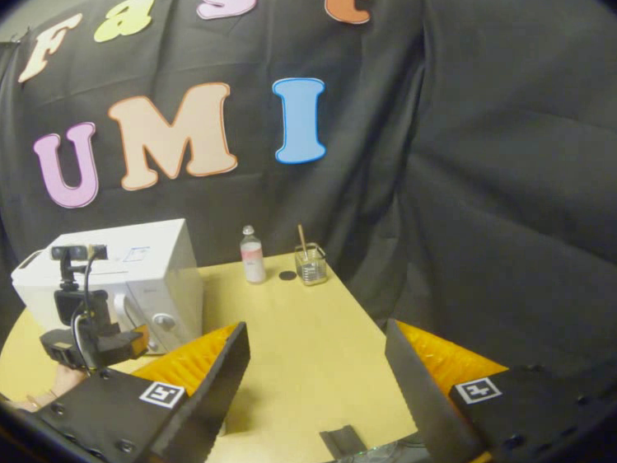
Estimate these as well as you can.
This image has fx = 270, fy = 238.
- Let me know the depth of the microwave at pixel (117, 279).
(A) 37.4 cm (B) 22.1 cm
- A
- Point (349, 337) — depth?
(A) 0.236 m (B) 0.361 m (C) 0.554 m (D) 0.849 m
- C
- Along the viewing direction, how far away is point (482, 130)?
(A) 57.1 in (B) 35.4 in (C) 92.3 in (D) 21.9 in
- D
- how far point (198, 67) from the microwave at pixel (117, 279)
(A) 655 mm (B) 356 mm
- A
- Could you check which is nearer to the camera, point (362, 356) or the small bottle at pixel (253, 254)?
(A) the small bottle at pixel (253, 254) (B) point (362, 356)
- B
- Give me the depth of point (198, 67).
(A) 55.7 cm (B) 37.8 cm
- A
